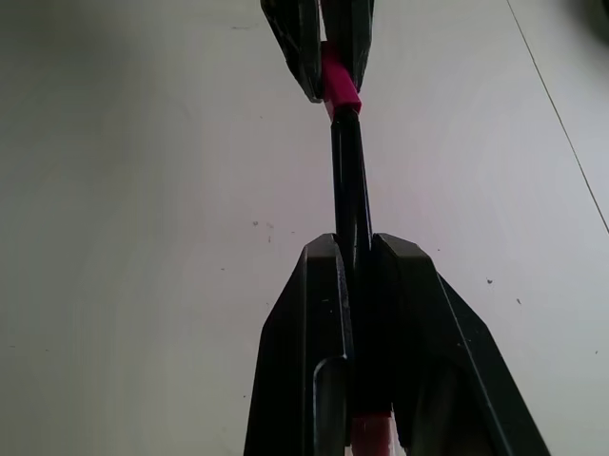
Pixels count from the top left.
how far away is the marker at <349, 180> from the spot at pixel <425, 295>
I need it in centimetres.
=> 4.1
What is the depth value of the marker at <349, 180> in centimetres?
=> 9.8
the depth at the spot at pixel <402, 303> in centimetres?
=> 6.8
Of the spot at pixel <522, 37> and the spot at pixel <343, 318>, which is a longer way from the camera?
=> spot at pixel <522, 37>
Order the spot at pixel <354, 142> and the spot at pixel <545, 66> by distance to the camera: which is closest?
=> spot at pixel <354, 142>
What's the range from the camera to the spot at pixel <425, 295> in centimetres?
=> 6.6
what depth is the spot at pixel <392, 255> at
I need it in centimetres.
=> 7.7
